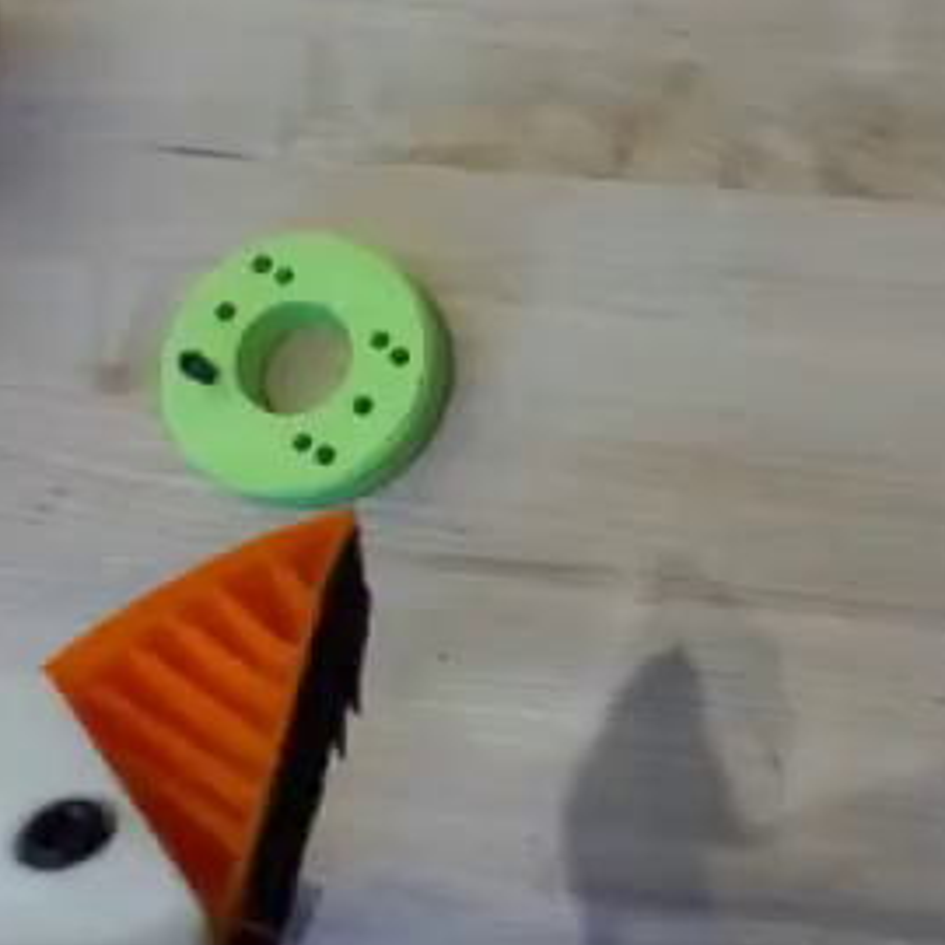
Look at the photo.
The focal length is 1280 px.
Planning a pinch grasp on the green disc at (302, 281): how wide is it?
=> About 90 mm.
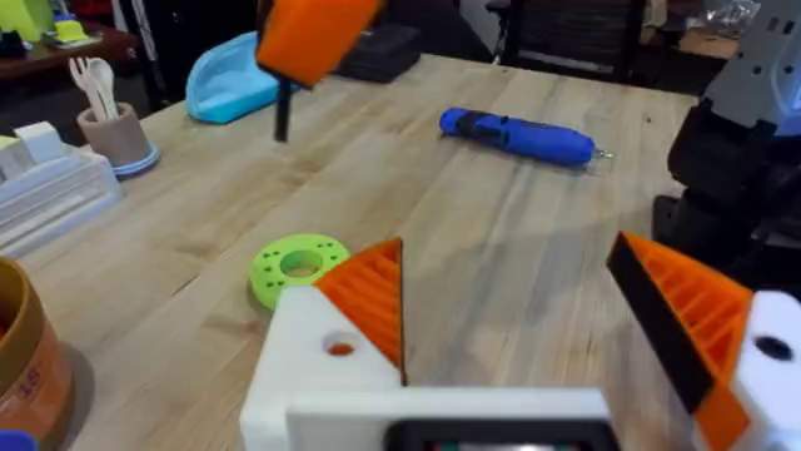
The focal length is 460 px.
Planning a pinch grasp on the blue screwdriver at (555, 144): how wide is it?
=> About 42 mm.
